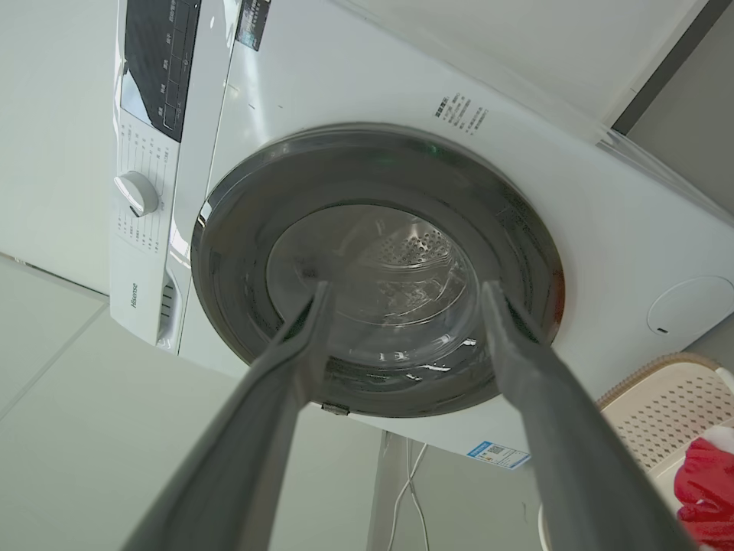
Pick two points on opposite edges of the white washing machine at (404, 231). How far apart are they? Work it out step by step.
Actual span ≈ 82.8 cm
Endpoints: (116, 134), (703, 332)
Span in the image = √((703 - 116)² + (332 - 134)²) = 619 px
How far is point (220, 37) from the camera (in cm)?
36.7
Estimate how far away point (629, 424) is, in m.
0.52
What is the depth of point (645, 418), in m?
0.51
